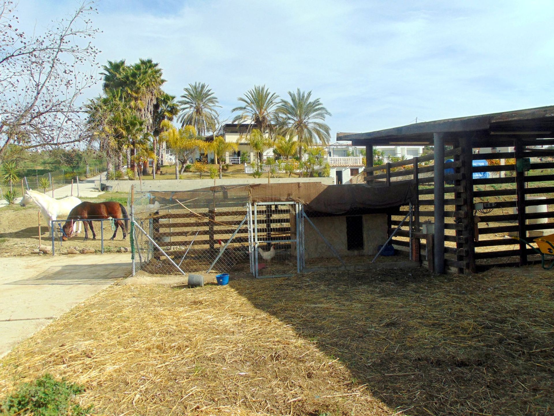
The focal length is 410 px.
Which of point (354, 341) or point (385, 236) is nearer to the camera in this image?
point (354, 341)

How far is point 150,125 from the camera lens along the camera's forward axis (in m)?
44.7

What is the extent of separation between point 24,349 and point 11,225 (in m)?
15.9

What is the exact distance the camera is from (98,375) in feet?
14.9

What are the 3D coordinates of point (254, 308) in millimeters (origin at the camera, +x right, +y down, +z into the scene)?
(-379, 1698, 6988)

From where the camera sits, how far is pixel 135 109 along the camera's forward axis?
4091 cm

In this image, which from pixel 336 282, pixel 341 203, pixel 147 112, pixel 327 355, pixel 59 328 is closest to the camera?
pixel 327 355

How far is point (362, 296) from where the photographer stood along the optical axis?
745cm

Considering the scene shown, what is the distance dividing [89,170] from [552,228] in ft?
130

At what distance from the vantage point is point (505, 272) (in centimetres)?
848

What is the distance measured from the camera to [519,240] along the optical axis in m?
8.91

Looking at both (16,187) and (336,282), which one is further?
(16,187)

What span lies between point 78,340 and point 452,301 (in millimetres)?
5789

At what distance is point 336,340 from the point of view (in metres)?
5.36

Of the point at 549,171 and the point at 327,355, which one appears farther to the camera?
the point at 549,171

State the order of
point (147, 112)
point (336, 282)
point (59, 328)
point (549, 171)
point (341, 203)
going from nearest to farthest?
1. point (59, 328)
2. point (336, 282)
3. point (341, 203)
4. point (549, 171)
5. point (147, 112)

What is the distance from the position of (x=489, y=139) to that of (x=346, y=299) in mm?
5161

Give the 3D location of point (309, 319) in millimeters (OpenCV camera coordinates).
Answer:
(495, 1693, 6297)

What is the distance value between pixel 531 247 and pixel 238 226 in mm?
6287

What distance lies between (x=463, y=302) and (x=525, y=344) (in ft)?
5.96

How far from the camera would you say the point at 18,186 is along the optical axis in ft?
104

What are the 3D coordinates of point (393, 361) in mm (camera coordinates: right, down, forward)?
(1317, 1730, 4656)

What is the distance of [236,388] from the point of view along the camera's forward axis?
4.14 meters
